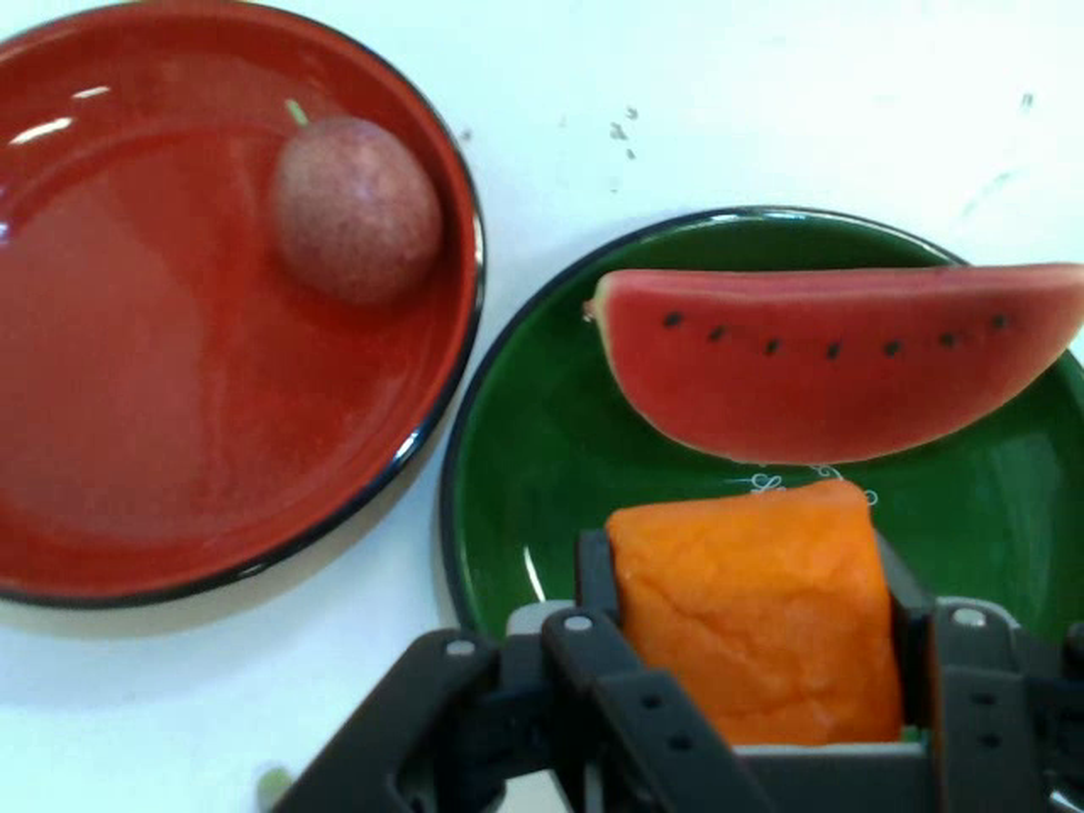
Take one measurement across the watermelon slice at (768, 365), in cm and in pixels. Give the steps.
Real size ≈ 13.8 cm
Opposite edges: (613, 368), (1051, 362)
Size in the image = sqrt((1051 - 613)^2 + (368 - 362)^2) = 438 px
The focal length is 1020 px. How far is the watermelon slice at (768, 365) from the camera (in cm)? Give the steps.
Depth = focal length * real size / size in the image = 1020 * 13.8 / 438 = 32.1 cm
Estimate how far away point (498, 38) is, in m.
0.447
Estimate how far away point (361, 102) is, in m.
0.394
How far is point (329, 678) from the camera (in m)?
0.342
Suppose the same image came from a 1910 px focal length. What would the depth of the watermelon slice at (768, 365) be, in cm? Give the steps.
Depth = focal length * real size / size in the image = 1910 * 13.8 / 438 = 60.2 cm
